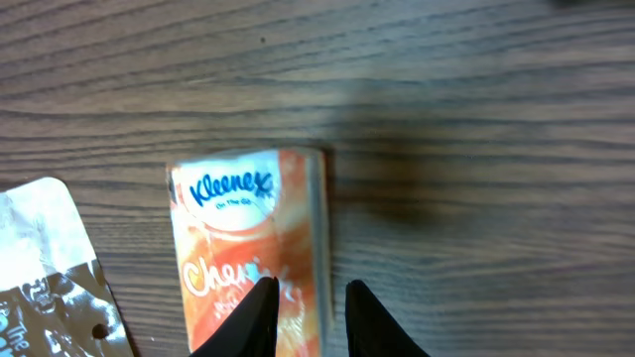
<question>Identify whether the orange box near <248, 204> is left or right of the gripper in the image.</question>
<answer>left</answer>
<question>What is the depth value of the orange box near <248, 204>? [inches]</question>
<answer>approximately 4.0 inches</answer>
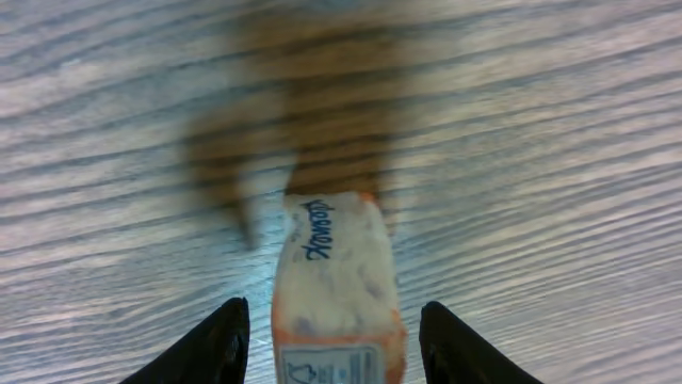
<question>What is the depth value of the beige snack pouch near <339, 334>? [inches]</question>
<answer>approximately 2.9 inches</answer>
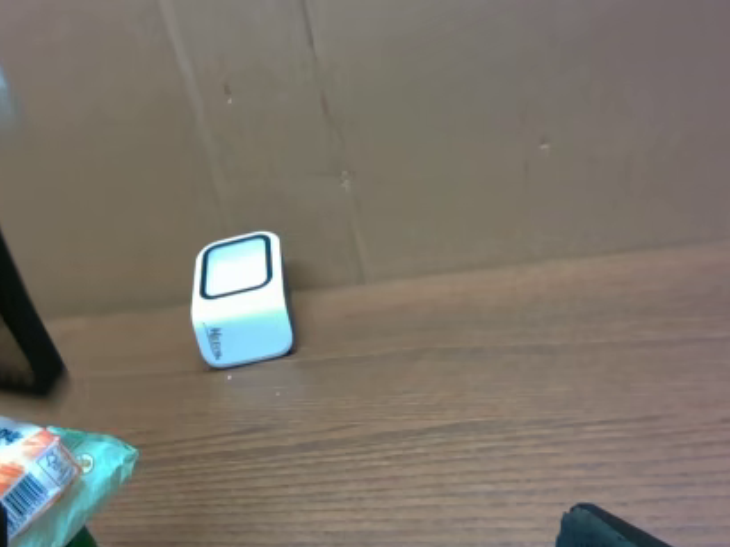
<question>What is the depth value of the small white boxy scanner near <239, 312>? [inches]</question>
<answer>approximately 20.9 inches</answer>
